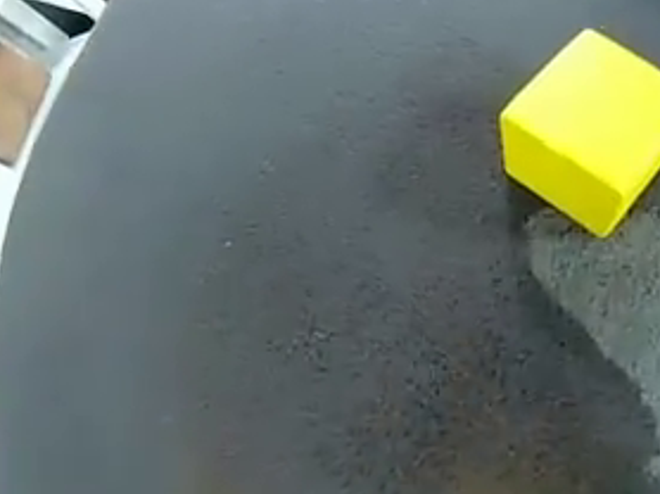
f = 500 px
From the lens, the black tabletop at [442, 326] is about 0.113 m away.
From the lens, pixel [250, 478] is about 0.122 m away.
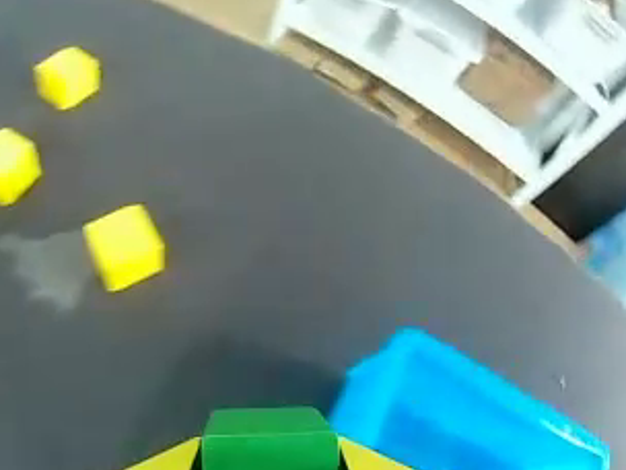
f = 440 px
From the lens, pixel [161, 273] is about 0.239 m away.
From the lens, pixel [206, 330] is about 0.231 m away.
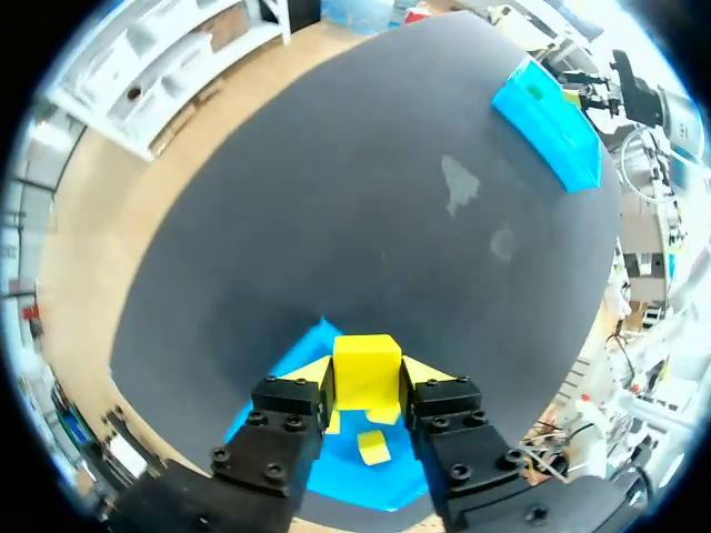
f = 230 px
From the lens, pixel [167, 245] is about 0.204 m away.
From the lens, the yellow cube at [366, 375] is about 0.113 m away.
